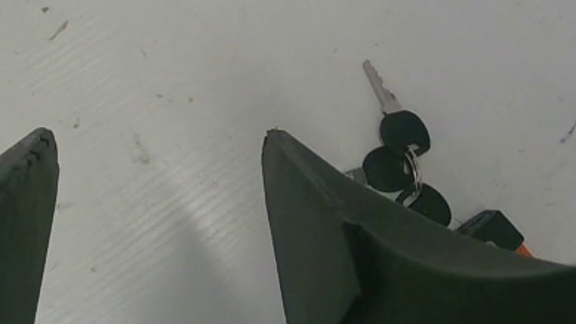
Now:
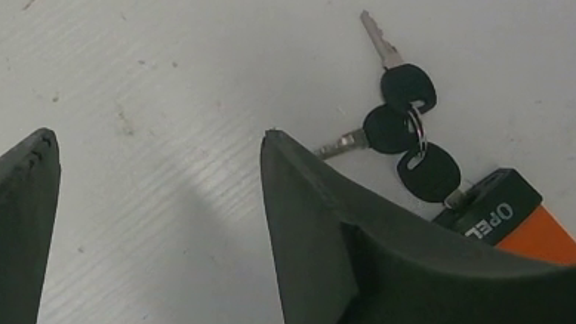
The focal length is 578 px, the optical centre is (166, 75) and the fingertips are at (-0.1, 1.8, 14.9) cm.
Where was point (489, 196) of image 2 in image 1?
[477, 233]
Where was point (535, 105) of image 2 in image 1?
[518, 154]
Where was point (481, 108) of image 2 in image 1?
[471, 154]
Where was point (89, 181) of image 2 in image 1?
[105, 203]
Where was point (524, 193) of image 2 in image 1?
[508, 233]
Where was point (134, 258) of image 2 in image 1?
[144, 279]
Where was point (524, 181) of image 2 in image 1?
[508, 222]
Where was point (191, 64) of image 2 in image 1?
[206, 99]
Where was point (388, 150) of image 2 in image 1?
[385, 188]
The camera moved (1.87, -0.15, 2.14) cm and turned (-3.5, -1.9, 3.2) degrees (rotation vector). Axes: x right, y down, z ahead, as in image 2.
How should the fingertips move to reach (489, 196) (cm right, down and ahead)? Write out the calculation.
In image 1: (477, 233)
Lens distortion: small
With the camera's turn undone = (477, 233) rotated by (3.5, 1.9, -3.2) degrees = (505, 180)
Parallax in x = 505 - 489 = 16 px
Pixels from centre = 505 - 166 = 339 px
Depth = (focal length * move right - pixels from centre * move ahead) / parallax = (578 * 1.87 - 339 * 2.14) / 16 = (1080.86 - 725.46) / 16 = 355.4 / 16 = 22.2 cm
Right of the camera = (x - centre x) * depth / focal length = (489 - 166) * 22.2 / 578 = 12.4 cm
Down from the camera = (y - centre y) * depth / focal length = (196 - 75) * 22.2 / 578 = 4.6 cm
From the fingertips = (right, down, depth) - fingertips = (12.4, 4.6, 22.2) - (-0.1, 1.8, 14.9) = (12.5, 2.8, 7.3) cm
Between the fingers? no
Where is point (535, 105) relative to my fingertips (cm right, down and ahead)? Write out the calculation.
In image 1: (518, 154)
Lens distortion: small
With the camera's turn undone = (518, 154) rotated by (3.5, 1.9, -3.2) degrees = (546, 99)
Parallax in x = 546 - 535 = 11 px
Pixels from centre = 546 - 166 = 380 px
Depth = (focal length * move right - pixels from centre * move ahead) / parallax = (578 * 1.87 - 380 * 2.14) / 11 = (1080.86 - 813.2) / 11 = 267.66 / 11 = 24.3 cm
Right of the camera ~ 15.7 cm
Down from the camera ~ 1.3 cm
From the fingertips = (right, down, depth) - fingertips = (15.7, 1.3, 24.3) - (-0.1, 1.8, 14.9) = (15.8, -0.5, 9.4) cm
Between the fingers? no
